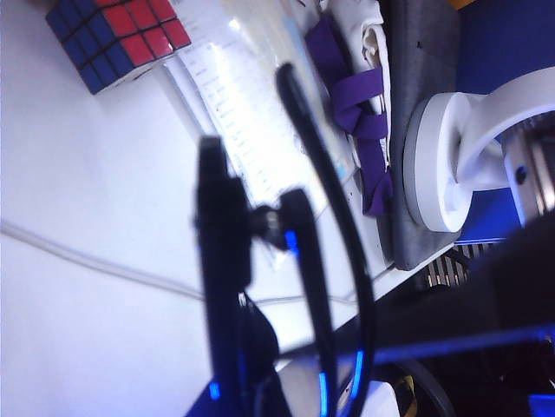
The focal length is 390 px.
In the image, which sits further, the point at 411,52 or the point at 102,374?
the point at 411,52

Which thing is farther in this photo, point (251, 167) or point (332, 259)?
point (332, 259)

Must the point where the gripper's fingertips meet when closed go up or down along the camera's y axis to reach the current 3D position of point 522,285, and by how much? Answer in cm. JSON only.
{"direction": "up", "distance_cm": 1.8}

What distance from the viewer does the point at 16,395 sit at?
22.8cm

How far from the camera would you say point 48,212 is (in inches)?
10.04

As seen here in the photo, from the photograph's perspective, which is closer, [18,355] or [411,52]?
[18,355]

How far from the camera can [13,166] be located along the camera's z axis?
0.24 metres

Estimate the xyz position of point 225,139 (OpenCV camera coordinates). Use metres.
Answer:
(-0.055, -0.065, 0.366)

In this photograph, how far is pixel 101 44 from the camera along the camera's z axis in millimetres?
255

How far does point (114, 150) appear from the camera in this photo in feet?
0.96

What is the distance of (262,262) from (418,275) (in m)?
1.04

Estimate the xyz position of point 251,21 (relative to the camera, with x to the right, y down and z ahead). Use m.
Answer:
(-0.035, -0.195, 0.409)

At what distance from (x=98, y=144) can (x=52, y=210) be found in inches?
2.27

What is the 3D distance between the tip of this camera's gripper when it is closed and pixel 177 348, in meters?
0.24

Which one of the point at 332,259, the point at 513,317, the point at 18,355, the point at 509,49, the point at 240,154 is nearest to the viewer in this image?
the point at 513,317

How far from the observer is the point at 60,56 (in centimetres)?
27.4

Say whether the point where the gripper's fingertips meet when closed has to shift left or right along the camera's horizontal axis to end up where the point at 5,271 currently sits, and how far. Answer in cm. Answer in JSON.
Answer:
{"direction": "left", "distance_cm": 15.6}

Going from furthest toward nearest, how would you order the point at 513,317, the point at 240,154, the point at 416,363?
1. the point at 416,363
2. the point at 240,154
3. the point at 513,317

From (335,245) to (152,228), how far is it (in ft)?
0.82

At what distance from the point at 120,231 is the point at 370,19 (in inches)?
15.67

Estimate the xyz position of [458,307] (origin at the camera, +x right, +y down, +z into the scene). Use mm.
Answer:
(46, 26, 105)

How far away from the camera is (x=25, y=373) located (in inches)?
9.18

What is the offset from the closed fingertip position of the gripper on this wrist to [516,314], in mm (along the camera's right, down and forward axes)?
(68, -11, 6)

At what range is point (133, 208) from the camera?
0.30 m

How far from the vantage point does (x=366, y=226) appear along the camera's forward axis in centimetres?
55.3

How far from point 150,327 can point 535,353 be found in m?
1.02

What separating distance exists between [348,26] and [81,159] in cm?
36.4
